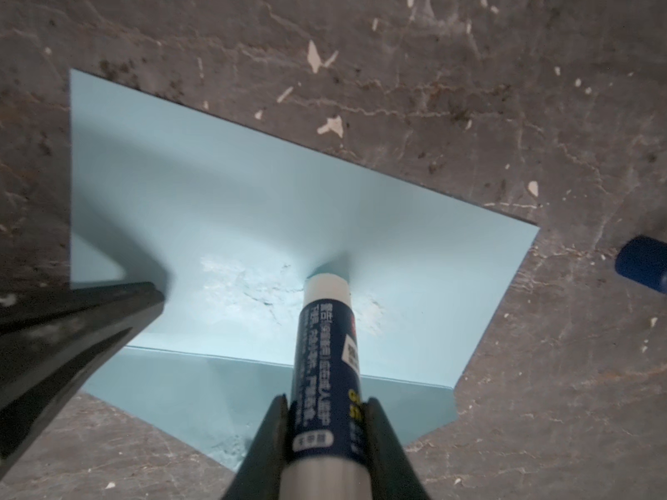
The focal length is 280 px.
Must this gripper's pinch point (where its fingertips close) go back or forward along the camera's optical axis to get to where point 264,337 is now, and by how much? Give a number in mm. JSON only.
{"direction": "forward", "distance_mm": 56}

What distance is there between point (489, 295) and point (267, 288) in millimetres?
129

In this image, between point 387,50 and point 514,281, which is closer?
point 387,50

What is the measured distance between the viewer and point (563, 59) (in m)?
0.129

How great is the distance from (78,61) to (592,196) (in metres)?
0.244

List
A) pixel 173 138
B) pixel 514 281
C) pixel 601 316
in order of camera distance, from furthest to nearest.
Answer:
pixel 601 316, pixel 514 281, pixel 173 138

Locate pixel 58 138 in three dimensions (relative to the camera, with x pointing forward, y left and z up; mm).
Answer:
(104, 104, 40)

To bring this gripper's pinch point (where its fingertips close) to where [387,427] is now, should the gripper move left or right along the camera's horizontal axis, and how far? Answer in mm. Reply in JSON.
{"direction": "right", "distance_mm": 17}

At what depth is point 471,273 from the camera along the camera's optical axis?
0.159 meters

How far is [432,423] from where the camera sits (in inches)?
7.78

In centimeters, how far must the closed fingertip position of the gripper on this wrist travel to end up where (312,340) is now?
2.2

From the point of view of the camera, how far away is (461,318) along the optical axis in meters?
0.170

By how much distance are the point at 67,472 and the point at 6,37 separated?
20.5 centimetres

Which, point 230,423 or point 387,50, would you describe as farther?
point 230,423

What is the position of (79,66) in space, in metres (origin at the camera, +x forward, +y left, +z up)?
(0.098, 0.090, 0.061)

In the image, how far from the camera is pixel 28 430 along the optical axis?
0.323ft

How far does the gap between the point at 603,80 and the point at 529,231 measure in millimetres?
72

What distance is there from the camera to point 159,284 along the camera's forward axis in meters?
0.130

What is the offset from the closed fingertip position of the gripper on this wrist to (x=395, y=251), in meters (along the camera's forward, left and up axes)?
(0.051, -0.034, 0.050)

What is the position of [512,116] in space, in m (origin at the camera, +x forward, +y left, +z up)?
(0.133, -0.084, 0.059)

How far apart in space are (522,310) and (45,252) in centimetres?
25.3

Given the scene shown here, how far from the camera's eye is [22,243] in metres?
0.114

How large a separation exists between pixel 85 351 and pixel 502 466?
1.006ft

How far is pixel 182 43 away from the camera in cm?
10.1

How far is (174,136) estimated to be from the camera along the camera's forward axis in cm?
11.0

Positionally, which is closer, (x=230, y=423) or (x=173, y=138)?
(x=173, y=138)

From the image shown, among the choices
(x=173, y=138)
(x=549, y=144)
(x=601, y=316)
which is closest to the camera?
(x=173, y=138)
